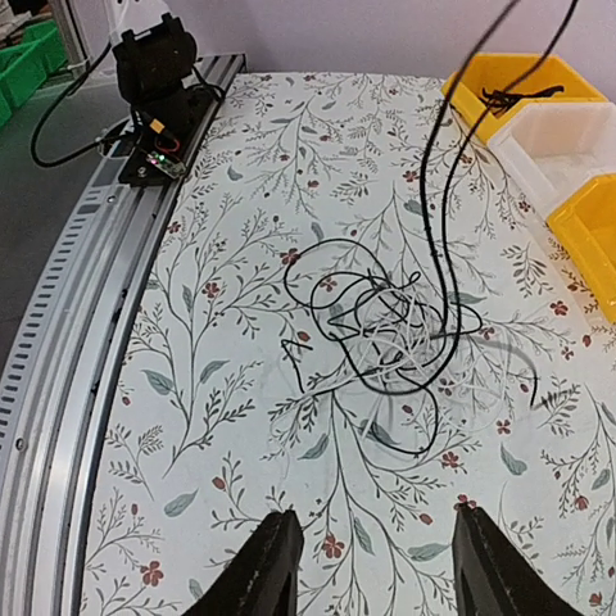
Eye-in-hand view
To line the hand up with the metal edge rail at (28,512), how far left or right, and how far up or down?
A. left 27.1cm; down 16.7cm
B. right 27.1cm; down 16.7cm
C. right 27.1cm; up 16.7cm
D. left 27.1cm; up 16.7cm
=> A.
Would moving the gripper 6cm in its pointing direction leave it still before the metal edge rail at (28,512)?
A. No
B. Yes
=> B.
